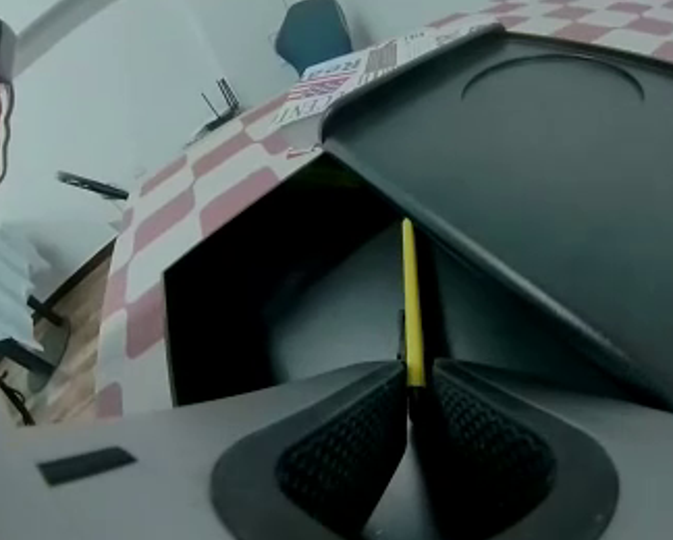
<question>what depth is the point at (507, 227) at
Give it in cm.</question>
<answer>8.5</answer>
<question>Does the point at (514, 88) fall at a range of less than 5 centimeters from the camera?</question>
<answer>No</answer>
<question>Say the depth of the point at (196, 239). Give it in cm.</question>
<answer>29.5</answer>
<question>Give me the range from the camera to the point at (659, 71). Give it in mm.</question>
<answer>74</answer>
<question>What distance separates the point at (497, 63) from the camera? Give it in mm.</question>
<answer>129</answer>
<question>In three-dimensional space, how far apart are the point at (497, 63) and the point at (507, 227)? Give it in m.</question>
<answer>0.114</answer>
